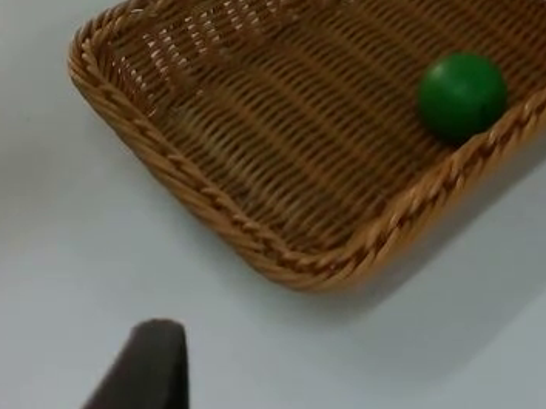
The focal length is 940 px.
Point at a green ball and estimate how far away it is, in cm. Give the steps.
Pixel: (461, 94)
Edge pixels: (419, 119), (500, 73)
Apparent size = sqrt((500 - 419)^2 + (119 - 73)^2) = 93 px
Real size ≈ 4.5 cm
Distance = focal length * real size / apparent size = 940 * 4.5 / 93 = 45.5 cm
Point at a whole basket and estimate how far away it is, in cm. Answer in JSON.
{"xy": [384, 51], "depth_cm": 53.8}
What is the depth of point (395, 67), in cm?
52.9
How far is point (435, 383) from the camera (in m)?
0.412
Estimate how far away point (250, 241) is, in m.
0.402
